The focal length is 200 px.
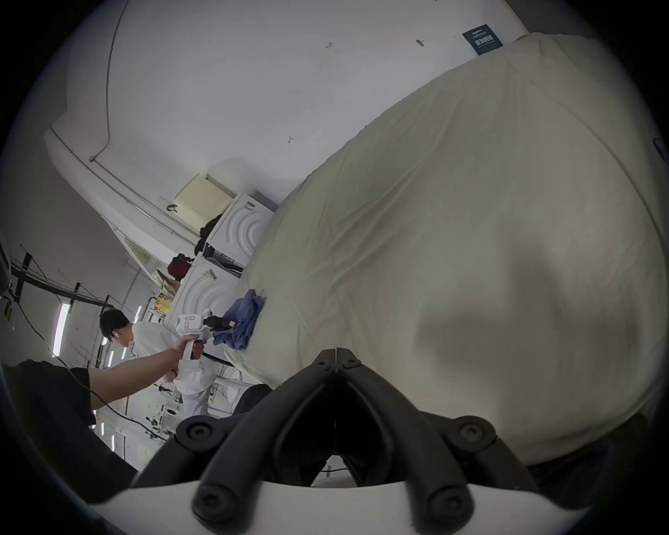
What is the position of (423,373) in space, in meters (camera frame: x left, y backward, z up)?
(-0.080, -0.150, -0.095)

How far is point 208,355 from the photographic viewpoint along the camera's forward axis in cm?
101.3

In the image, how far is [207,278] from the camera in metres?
1.124

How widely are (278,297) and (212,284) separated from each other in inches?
35.98

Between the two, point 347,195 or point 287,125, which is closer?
point 347,195

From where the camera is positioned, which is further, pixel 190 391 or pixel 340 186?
pixel 190 391

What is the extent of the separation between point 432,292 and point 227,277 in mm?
1320

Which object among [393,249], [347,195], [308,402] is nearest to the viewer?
[308,402]

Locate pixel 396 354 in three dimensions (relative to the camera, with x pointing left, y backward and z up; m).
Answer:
(-0.063, -0.182, -0.087)

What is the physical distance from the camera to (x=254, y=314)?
22.43 inches

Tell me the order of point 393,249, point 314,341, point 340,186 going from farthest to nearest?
point 340,186 → point 314,341 → point 393,249

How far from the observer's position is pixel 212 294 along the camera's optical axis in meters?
1.123

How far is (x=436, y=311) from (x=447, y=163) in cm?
23.1

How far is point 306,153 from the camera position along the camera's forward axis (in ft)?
3.875

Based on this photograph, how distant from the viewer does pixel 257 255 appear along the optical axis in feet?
3.491

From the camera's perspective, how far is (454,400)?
116 mm

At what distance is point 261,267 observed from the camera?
0.829 metres

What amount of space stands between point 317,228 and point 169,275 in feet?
3.980

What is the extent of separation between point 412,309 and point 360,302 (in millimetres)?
81

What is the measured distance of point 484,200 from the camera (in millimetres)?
176

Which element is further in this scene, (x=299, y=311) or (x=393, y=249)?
(x=299, y=311)

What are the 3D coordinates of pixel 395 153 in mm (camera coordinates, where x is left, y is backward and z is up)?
(-142, -396, 265)

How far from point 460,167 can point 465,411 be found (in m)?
0.294
